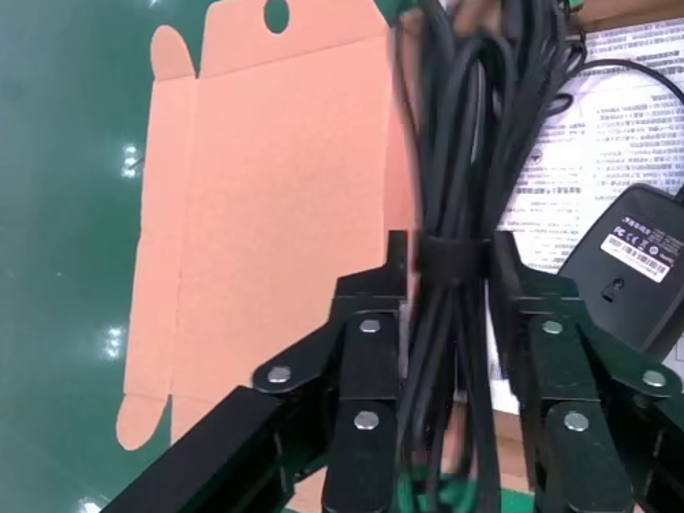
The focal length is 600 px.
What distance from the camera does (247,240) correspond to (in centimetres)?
40.6

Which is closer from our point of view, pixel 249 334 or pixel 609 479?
pixel 609 479

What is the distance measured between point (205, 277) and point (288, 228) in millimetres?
93

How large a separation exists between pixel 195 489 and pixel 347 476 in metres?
0.021

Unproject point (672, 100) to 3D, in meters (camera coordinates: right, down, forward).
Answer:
(0.149, -0.071, 0.251)

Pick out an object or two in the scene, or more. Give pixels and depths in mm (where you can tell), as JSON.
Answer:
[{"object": "printed sheet", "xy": [628, 96], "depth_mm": 264}, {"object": "cable", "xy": [456, 178]}]

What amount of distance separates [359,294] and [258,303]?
0.877 feet

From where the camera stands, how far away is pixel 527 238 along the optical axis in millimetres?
297

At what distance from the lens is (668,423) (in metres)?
0.092

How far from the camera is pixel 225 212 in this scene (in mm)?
424

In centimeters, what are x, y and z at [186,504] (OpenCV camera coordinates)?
(-2.1, 3.4, 8.5)

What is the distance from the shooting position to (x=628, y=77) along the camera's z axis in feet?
0.865

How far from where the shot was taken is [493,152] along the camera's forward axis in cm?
14.7

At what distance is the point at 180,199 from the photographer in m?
0.462

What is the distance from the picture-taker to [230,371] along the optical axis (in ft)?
1.350

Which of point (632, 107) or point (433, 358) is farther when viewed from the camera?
point (632, 107)

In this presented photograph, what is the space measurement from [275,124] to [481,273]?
26.6cm

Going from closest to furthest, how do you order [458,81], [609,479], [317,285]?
[609,479] → [458,81] → [317,285]
